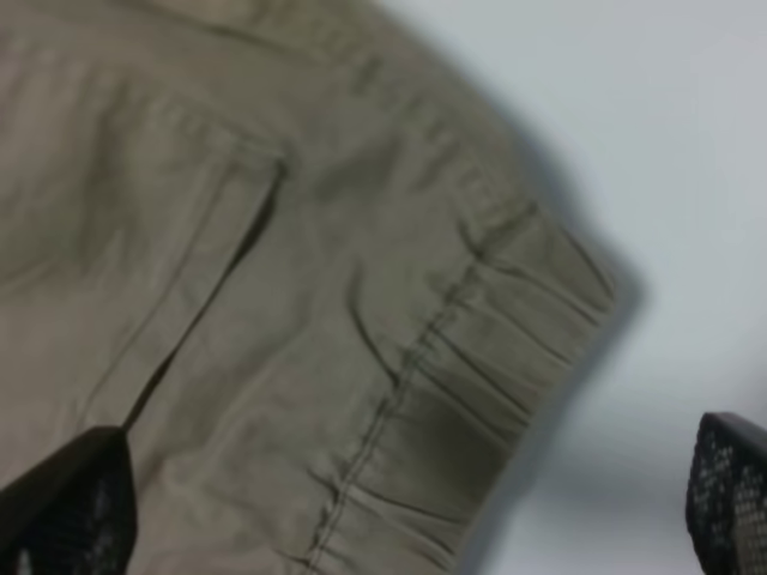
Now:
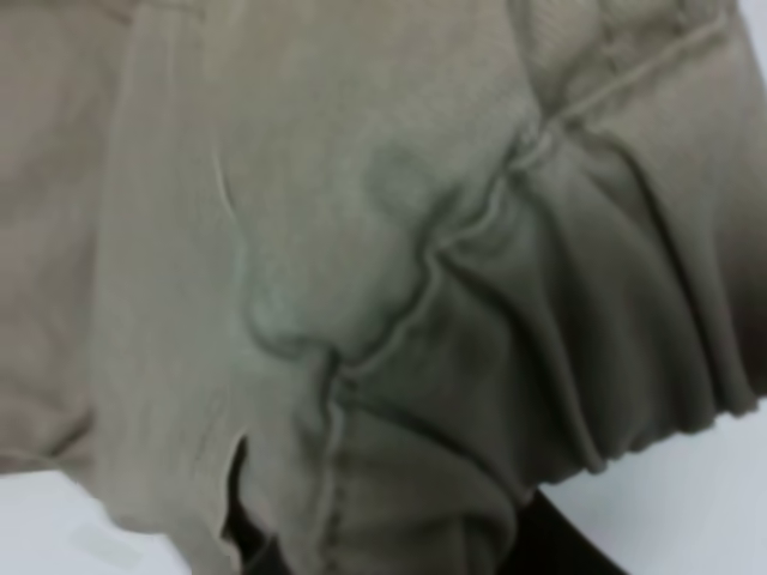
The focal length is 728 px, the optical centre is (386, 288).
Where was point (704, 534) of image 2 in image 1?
out of view
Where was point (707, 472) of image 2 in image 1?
out of view
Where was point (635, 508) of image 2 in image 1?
out of view
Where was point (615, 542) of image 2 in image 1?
out of view
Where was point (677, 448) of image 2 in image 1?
out of view
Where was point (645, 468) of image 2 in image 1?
out of view
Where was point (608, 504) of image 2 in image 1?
out of view
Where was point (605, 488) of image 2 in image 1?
out of view
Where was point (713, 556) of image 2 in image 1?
out of view
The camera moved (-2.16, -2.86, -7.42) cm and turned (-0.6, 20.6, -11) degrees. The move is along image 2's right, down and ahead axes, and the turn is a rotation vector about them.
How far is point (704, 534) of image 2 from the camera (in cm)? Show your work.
In image 1: out of view, so can't triangulate
Estimated depth: about 42.5 cm
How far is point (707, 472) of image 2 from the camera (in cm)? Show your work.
In image 1: out of view, so can't triangulate
Estimated depth: about 41.8 cm
